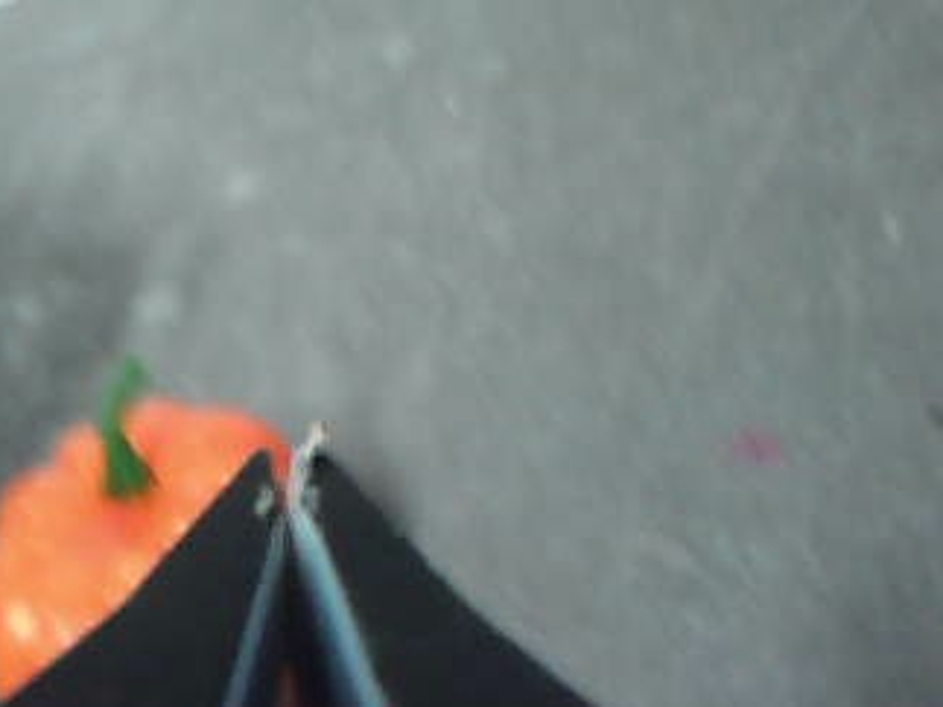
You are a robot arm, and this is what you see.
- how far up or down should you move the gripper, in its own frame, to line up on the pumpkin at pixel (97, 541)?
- Shift 9.0 centimetres down.
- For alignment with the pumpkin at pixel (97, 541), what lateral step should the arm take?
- That's 4.0 centimetres to the left.
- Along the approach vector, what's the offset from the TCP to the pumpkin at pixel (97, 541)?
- Estimated 12.0 centimetres.
